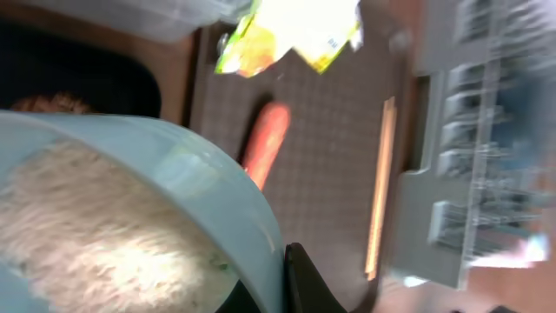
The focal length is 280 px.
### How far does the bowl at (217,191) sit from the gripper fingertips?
about 34 mm

